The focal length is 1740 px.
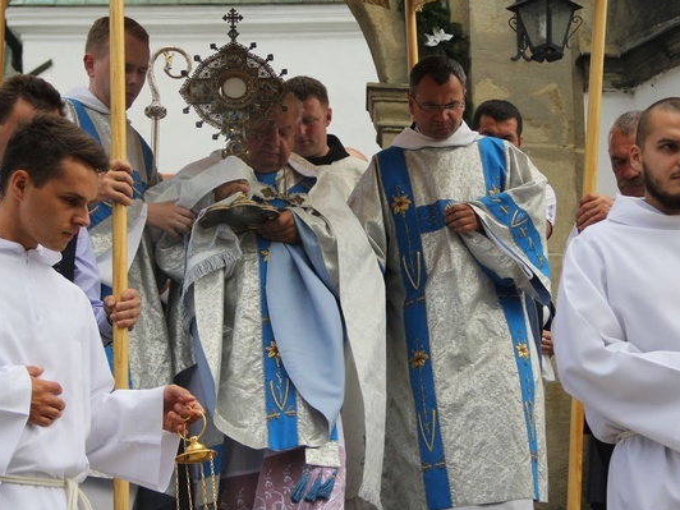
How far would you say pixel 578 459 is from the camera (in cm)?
721

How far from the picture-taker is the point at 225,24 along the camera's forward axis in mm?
19738

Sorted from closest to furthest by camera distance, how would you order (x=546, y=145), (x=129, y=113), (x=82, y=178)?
(x=82, y=178) → (x=546, y=145) → (x=129, y=113)

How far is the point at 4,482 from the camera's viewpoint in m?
4.96

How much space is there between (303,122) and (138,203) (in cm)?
122

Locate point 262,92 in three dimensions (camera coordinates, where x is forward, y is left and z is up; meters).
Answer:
(7.80, 0.35, 0.73)

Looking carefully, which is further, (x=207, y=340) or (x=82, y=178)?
(x=207, y=340)

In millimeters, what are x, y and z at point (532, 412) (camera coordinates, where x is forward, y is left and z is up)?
(7570, -838, -685)

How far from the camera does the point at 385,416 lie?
7567mm

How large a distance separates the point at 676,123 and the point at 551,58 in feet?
11.8

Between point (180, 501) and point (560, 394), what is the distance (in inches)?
92.9

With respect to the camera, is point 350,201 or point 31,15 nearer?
point 350,201

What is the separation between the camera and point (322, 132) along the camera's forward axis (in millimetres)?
8423

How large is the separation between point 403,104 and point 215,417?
3.10 meters

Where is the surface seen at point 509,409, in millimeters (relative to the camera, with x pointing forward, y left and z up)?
(7509, -732, -668)

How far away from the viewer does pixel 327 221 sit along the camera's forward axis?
7.69 metres

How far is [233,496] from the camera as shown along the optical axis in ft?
23.8

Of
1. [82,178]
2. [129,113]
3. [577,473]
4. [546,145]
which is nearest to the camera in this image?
[82,178]

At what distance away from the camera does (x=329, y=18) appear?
1967cm

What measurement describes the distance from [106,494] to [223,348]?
32.0 inches

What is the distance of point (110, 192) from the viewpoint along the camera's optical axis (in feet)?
20.8

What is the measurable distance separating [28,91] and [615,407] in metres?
2.42

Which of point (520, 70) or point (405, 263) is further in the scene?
point (520, 70)
